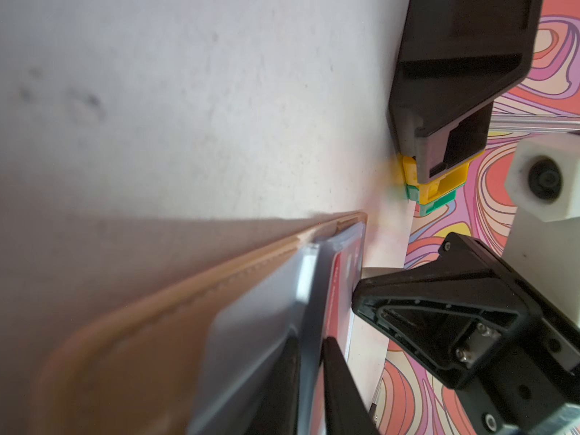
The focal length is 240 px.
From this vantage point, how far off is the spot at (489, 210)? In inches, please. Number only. 25.7
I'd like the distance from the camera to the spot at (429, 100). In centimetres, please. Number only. 15.3
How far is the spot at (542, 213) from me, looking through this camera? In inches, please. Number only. 4.4
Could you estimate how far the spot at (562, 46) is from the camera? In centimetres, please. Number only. 43.7
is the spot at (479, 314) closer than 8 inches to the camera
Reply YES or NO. YES
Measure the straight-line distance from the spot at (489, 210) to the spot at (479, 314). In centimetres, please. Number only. 71.1
